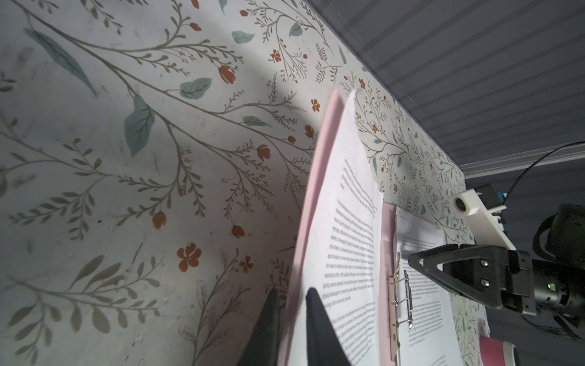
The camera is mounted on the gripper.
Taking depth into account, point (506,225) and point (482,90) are 46.2 centimetres apart.
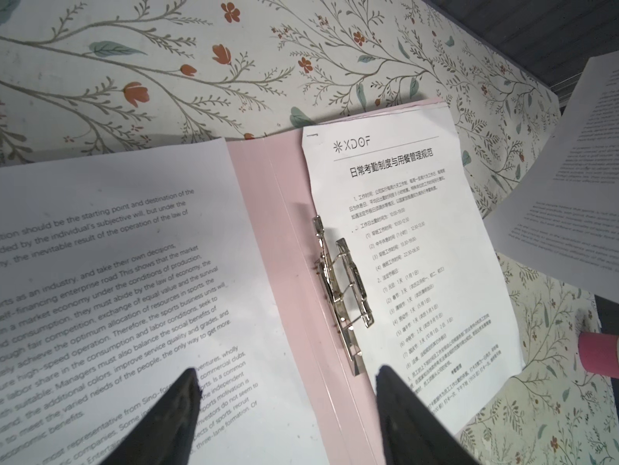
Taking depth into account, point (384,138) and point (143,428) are 27.5 centimetres apart.
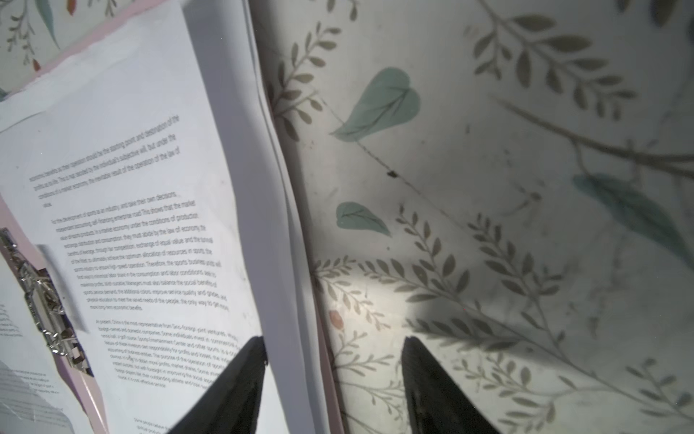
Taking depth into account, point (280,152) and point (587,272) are 11.3 centimetres apart.
